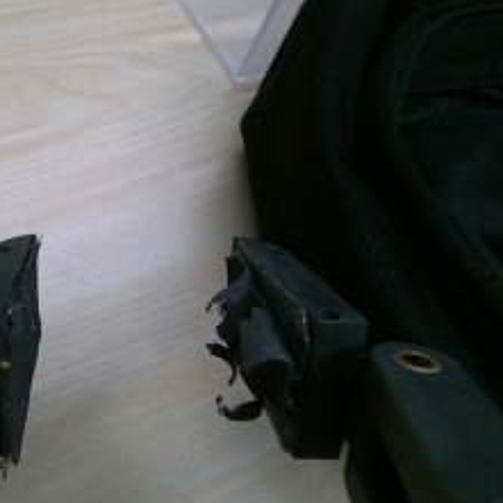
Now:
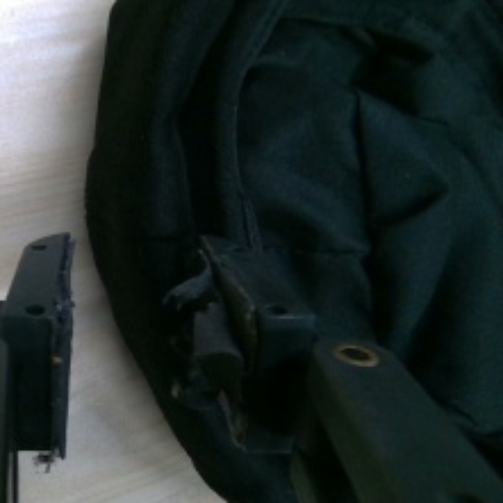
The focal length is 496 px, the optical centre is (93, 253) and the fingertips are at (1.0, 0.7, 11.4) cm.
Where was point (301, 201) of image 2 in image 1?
out of view
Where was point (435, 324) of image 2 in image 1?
out of view
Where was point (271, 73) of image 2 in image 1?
[424, 124]
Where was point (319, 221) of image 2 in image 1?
out of view
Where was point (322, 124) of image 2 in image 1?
[502, 145]
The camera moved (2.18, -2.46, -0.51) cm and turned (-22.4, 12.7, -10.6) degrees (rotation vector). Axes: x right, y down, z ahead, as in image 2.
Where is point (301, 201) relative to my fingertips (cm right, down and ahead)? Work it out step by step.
Match in image 1: out of view, so can't triangulate
Depth ≈ 13.6 cm
Right of the camera = (x - centre x) · depth / focal length = (301 - 93) · 13.6 / 496 = 5.7 cm
Down from the camera = (y - centre y) · depth / focal length = (201 - 253) · 13.6 / 496 = -1.4 cm
From the fingertips = (right, down, depth) - fingertips = (5.7, -1.4, 13.6) - (1.0, 0.7, 11.4) = (4.7, -2.1, 2.2) cm
Would the fingertips close on that exact spot? no
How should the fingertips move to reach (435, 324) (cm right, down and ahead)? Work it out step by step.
Match in image 1: out of view, so can't triangulate
Depth ≈ 15.1 cm
Right of the camera = (x - centre x) · depth / focal length = (435 - 93) · 15.1 / 496 = 10.4 cm
Down from the camera = (y - centre y) · depth / focal length = (324 - 253) · 15.1 / 496 = 2.2 cm
From the fingertips = (right, down, depth) - fingertips = (10.4, 2.2, 15.1) - (1.0, 0.7, 11.4) = (9.4, 1.5, 3.7) cm
Would the fingertips close on that exact spot? no
